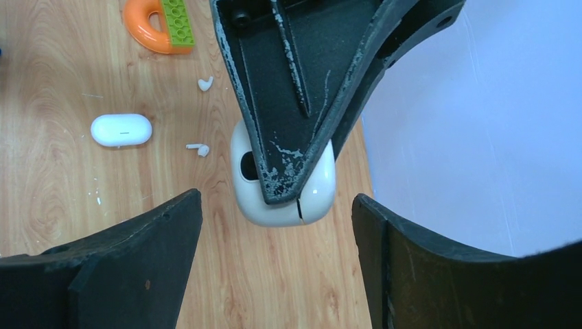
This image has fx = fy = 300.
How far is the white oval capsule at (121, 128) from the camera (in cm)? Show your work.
True size ≈ 4.0 cm
Edges: (121, 114), (121, 146)
Apparent size = 146 - 114 = 32 px
Distance = focal length · true size / apparent size = 300 · 4.0 / 32 = 37.5 cm
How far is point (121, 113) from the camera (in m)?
0.383
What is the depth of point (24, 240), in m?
0.310
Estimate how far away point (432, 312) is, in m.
0.067
